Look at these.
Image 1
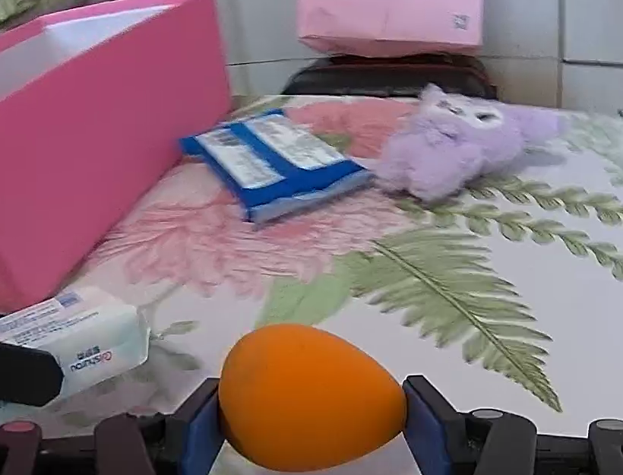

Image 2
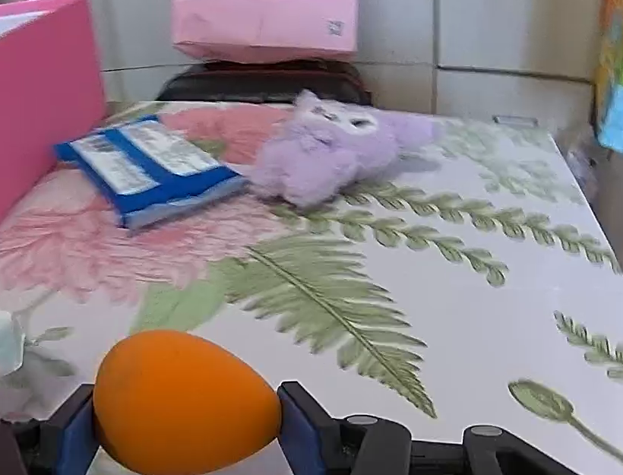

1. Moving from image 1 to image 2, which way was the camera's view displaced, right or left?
right
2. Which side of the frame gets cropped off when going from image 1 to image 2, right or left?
left
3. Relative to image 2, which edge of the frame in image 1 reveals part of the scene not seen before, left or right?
left
